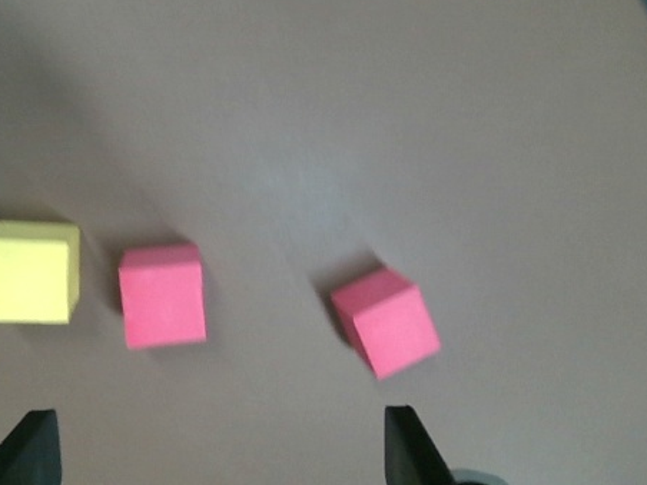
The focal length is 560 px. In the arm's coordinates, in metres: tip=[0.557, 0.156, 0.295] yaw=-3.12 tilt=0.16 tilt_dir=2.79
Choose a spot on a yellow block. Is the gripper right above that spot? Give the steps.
Yellow block: at (25, 275)
Where the gripper would land: (186, 222)
Error right in the picture ≈ -0.114 m
Error up in the picture ≈ -0.020 m
Picture right, in the arm's axes = (cos(yaw), sin(yaw)) = (cos(-3.12), sin(-3.12)) = (-1.000, -0.022)
Picture up, in the arm's axes = (-sin(yaw), cos(yaw)) = (0.022, -1.000)
Move = error right × picture right + error up × picture up = -0.114 × (-1.000, -0.022) + (-0.020) × (0.022, -1.000) = (0.114, 0.023) m
Goal = tip + move = (0.557, 0.156) + (0.114, 0.023) = (0.671, 0.179) m
Length of the move = √(0.114² + 0.023²) = 0.116 m
Lined up (within 0.02 m)? 0.116 ≥ 0.02, so no
